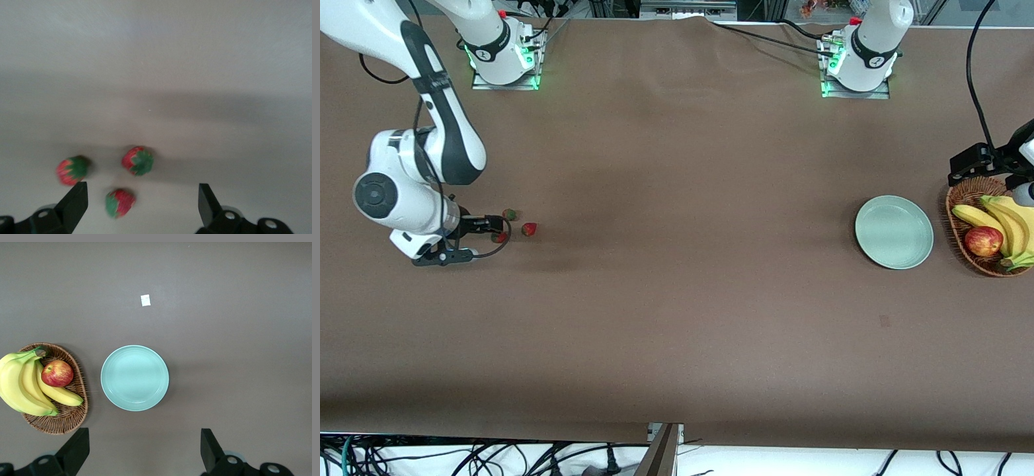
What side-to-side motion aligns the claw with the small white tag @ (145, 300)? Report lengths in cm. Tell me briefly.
Roughly 2.4 centimeters left for the small white tag @ (145, 300).

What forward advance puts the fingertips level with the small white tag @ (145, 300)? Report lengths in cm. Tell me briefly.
38.7 centimeters more.

